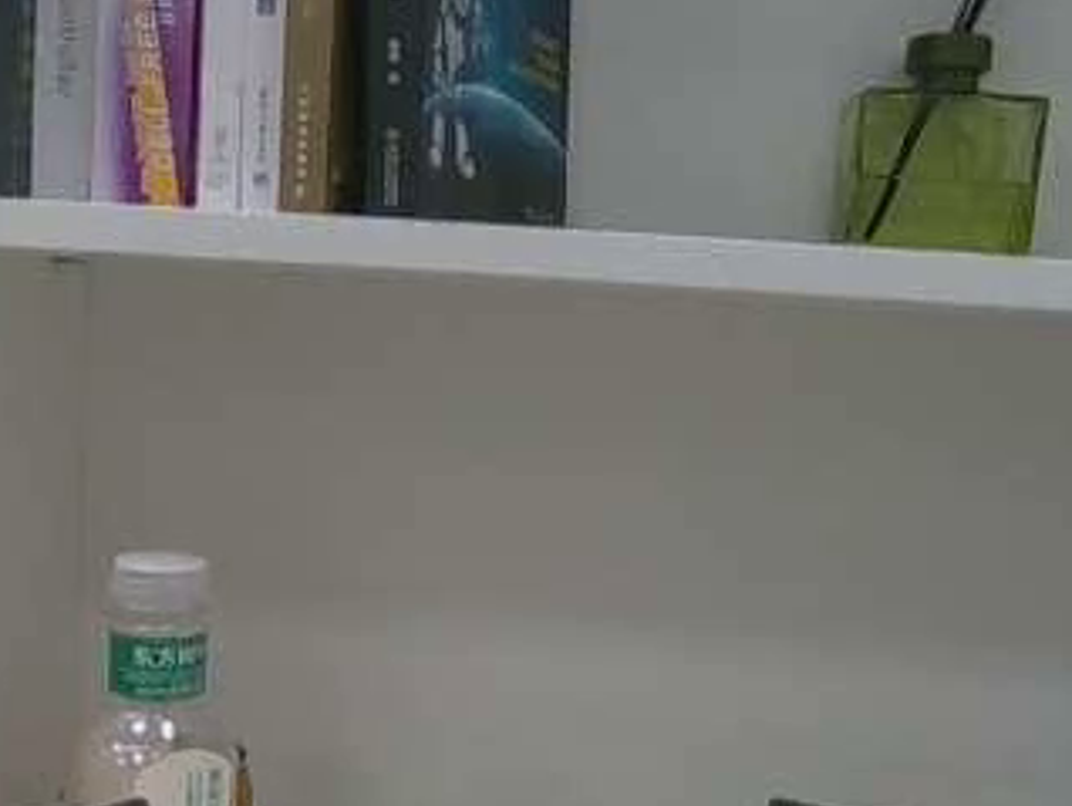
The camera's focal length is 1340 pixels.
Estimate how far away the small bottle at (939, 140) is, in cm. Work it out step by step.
True span ≈ 9.1 cm
Edge pixels: (846, 131), (1044, 151)
Span in pixels = √((1044 - 846)² + (151 - 131)²) = 199 px
Distance = focal length · true span / span in pixels = 1340 · 9.1 / 199 = 61.3 cm
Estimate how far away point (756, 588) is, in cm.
70.9
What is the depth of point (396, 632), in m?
0.730
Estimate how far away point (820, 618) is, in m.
0.708
